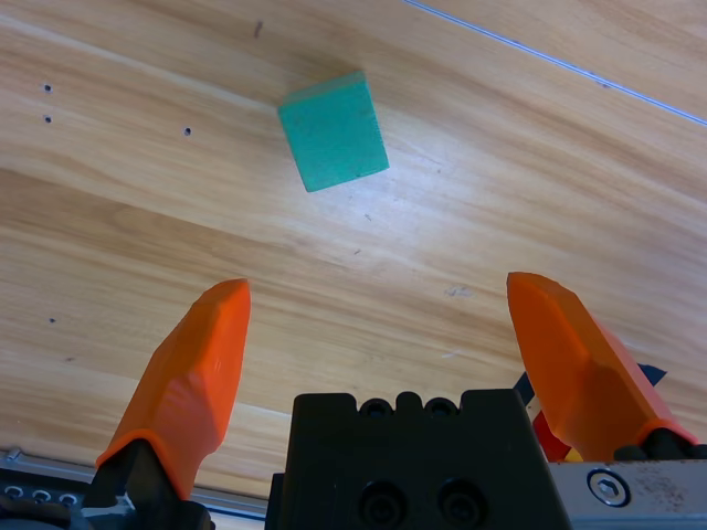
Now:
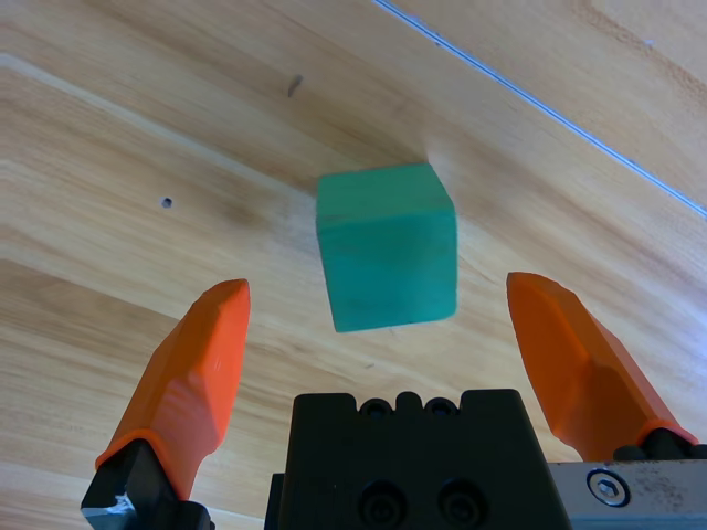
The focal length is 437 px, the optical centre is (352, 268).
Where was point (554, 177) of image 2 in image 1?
[460, 66]
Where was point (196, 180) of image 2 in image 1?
[205, 111]
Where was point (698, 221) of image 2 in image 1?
[590, 84]
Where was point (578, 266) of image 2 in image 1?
[503, 139]
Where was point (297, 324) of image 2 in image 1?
[295, 220]
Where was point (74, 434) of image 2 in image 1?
[147, 341]
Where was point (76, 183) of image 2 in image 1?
[128, 127]
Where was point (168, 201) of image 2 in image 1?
[188, 130]
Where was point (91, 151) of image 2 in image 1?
[134, 101]
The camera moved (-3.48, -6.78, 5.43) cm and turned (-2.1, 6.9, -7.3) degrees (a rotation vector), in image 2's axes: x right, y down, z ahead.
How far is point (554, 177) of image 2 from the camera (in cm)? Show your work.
Match in image 1: (460, 66)
Lens distortion: small
Without the rotation = (460, 66) rotated by (2.1, -6.9, 7.3) degrees = (432, 64)
Disparity in x = 432 - 554 = -122 px
Pixels from centre = 432 - 352 = 80 px
Depth = (focal length * move right - pixels from centre * move ahead) / disparity = (437 * (-3.48) - 80 * 5.43) / (-122) = (-1520.76 - 434.4) / (-122) = -1955.16 / (-122) = 16.0 cm
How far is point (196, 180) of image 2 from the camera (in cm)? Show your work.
Match in image 1: (205, 111)
Lens distortion: small
Without the rotation = (205, 111) rotated by (2.1, -6.9, 7.3) degrees = (165, 63)
Disparity in y = 63 - 180 = -117 px
Pixels from centre = 63 - 268 = -205 px
Depth = (focal length * move down - pixels from centre * move ahead) / disparity = (437 * (-6.78) - (-205) * 5.43) / (-117) = (-2962.86 - (-1113.15)) / (-117) = -1849.71 / (-117) = 15.8 cm
